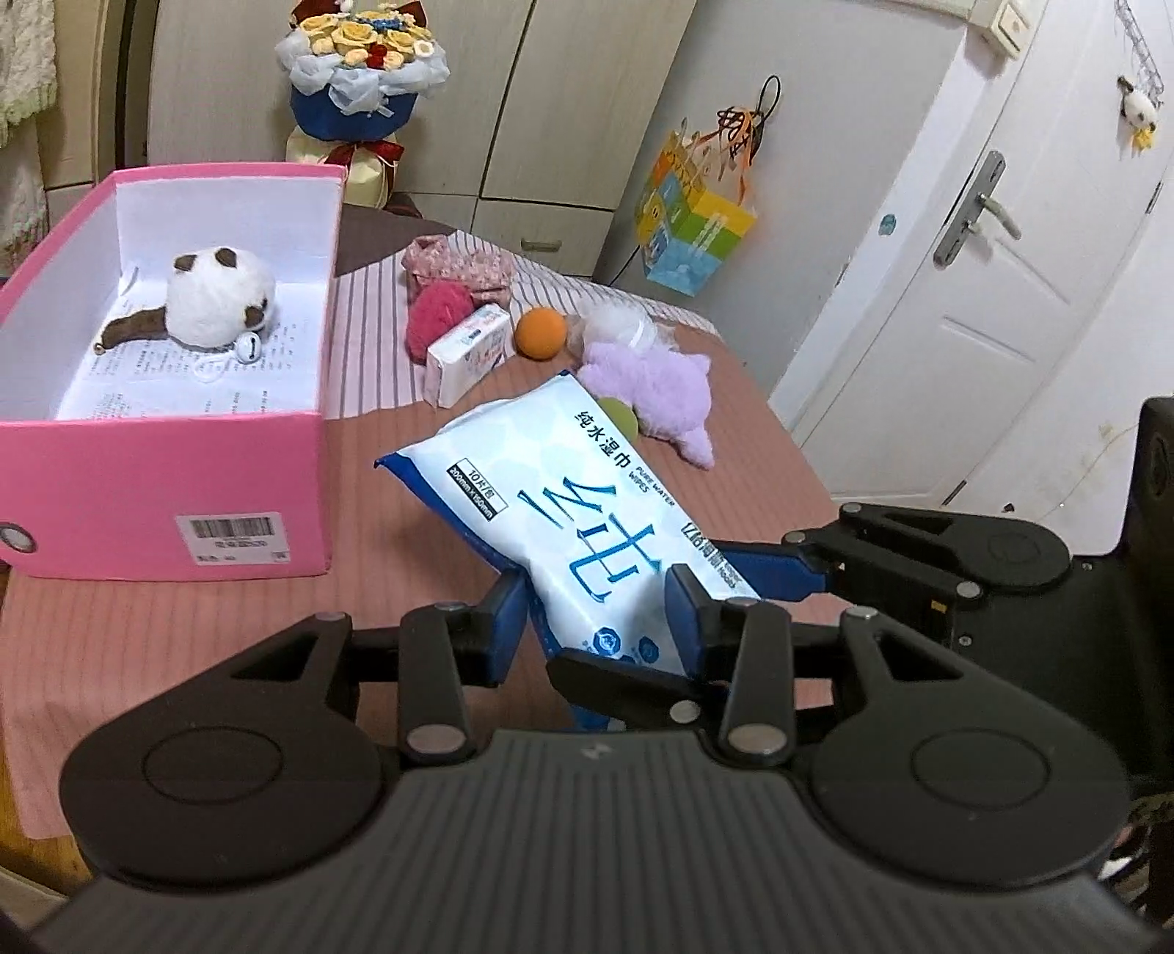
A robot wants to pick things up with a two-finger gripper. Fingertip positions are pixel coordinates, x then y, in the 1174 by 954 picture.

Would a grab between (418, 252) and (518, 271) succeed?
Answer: No

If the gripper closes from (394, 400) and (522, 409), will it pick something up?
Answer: No

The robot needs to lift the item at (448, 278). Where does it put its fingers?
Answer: [[401, 308], [519, 330]]

